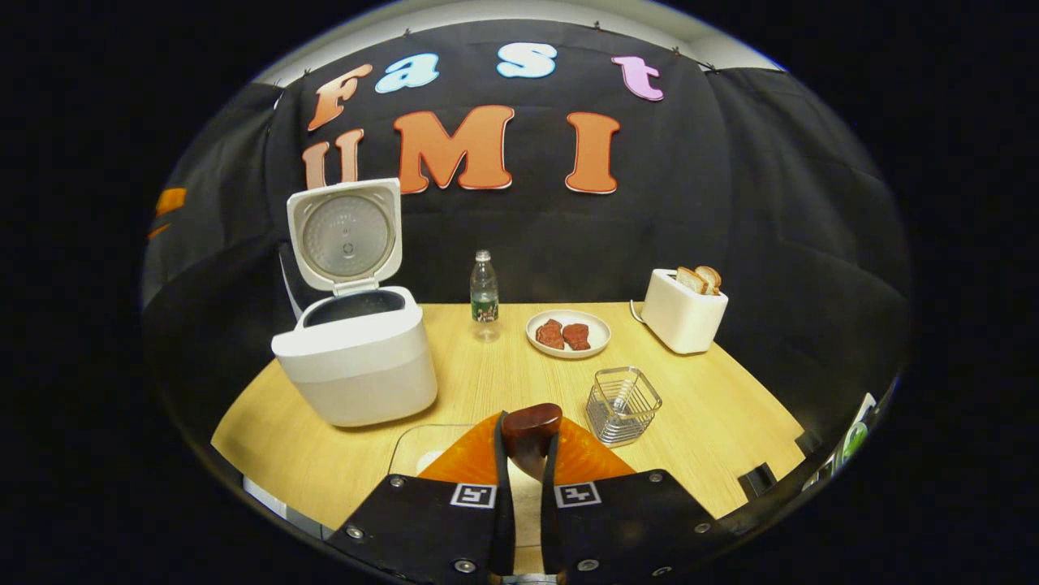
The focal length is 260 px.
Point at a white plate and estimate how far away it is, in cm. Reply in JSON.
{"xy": [564, 315], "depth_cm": 66.6}
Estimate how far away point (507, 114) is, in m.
0.554
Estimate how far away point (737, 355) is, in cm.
66.4
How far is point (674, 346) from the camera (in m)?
0.492
